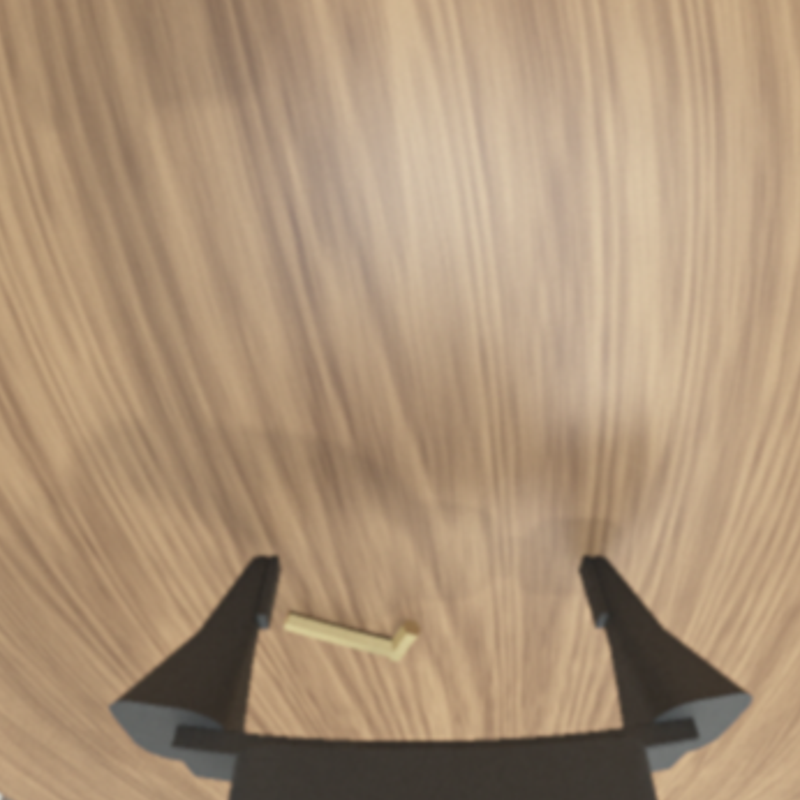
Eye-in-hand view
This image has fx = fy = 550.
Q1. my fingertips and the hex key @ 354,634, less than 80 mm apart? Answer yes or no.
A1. Yes.

